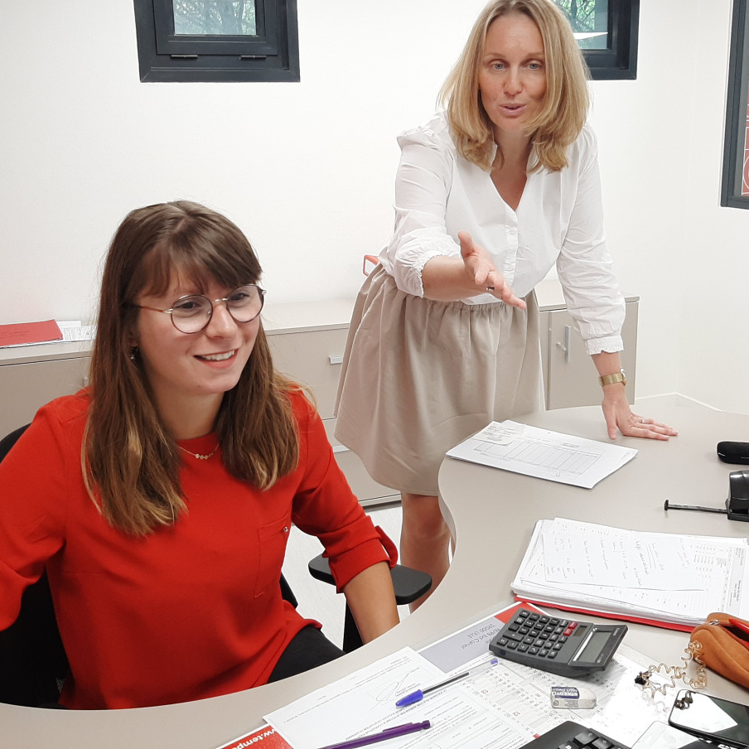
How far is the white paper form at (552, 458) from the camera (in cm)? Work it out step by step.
Edges: (446, 455), (636, 450)
Real size across the view ≈ 39.0 cm
Apparent size = sqrt((636 - 446)^2 + (455 - 450)^2) = 190 px
Focal length ≈ 880 px
Distance = focal length * real size / apparent size = 880 * 39.0 / 190 = 180.6 cm
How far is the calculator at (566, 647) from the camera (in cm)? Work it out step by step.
Edges: (495, 635), (614, 653)
Real size across the view ≈ 15.5 cm
Apparent size = sqrt((614 - 495)^2 + (653 - 635)^2) = 120 px
Distance = focal length * real size / apparent size = 880 * 15.5 / 120 = 113.7 cm
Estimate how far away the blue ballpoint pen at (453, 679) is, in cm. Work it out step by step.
Edges: (395, 705), (496, 658)
Real size across the view ≈ 13.3 cm
Apparent size = sqrt((496 - 395)^2 + (705 - 658)^2) = 111 px
Distance = focal length * real size / apparent size = 880 * 13.3 / 111 = 105.4 cm
